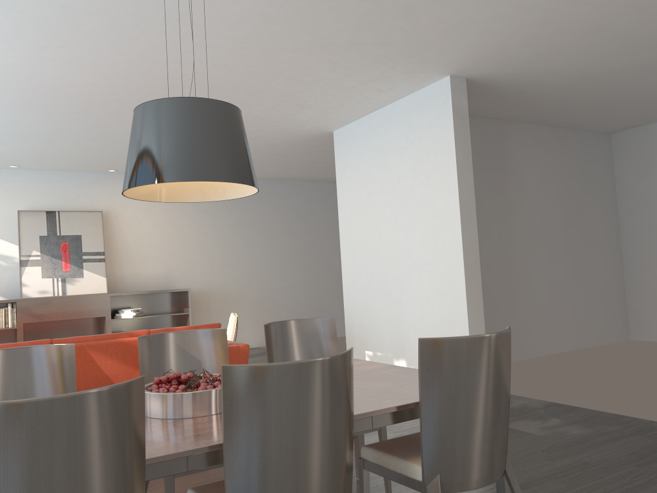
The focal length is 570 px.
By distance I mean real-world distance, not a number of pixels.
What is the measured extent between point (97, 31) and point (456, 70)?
3.25m

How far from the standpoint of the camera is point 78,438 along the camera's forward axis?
1.39 m

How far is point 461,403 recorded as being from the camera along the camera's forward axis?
2086mm

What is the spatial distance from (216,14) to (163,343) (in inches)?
95.6

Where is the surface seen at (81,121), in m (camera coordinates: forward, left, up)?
(6.47, 2.80, 1.37)

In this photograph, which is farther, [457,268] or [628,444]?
[457,268]

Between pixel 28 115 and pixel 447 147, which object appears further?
pixel 28 115

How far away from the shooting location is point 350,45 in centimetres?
479

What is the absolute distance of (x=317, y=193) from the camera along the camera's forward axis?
451 inches

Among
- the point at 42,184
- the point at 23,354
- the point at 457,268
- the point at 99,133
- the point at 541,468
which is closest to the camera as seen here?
the point at 23,354

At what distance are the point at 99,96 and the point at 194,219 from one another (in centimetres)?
454

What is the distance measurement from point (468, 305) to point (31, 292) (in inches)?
252

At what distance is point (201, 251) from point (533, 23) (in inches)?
278

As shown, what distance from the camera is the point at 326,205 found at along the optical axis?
454 inches

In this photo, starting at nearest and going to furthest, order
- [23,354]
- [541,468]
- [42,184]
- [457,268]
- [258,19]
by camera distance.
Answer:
1. [23,354]
2. [541,468]
3. [258,19]
4. [457,268]
5. [42,184]

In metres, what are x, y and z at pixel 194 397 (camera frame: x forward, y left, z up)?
(2.16, 0.51, -0.59)

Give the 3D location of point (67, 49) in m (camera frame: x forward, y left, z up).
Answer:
(4.54, 2.08, 1.53)

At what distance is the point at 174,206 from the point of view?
995 cm

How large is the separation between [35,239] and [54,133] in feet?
7.84

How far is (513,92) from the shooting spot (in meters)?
6.37

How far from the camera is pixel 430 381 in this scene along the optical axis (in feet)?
6.87

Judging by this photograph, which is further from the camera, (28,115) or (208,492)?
(28,115)

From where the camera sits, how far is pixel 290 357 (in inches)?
134
